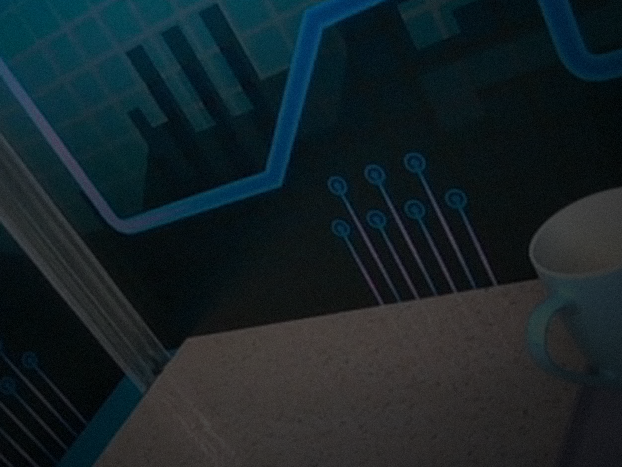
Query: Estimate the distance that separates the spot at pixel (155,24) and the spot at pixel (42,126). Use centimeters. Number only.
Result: 19.3
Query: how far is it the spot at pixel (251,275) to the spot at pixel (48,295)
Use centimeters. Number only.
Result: 23.3
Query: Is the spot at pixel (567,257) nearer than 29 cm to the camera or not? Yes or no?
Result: No
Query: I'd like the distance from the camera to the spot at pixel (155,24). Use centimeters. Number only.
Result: 64.0
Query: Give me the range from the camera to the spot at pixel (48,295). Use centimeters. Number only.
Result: 82.5
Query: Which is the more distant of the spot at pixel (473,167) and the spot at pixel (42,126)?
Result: spot at pixel (42,126)
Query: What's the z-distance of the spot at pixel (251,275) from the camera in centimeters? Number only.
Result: 76.3
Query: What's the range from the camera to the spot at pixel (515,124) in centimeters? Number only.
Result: 56.4
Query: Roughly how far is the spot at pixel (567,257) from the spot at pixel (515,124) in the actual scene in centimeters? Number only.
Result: 13.2
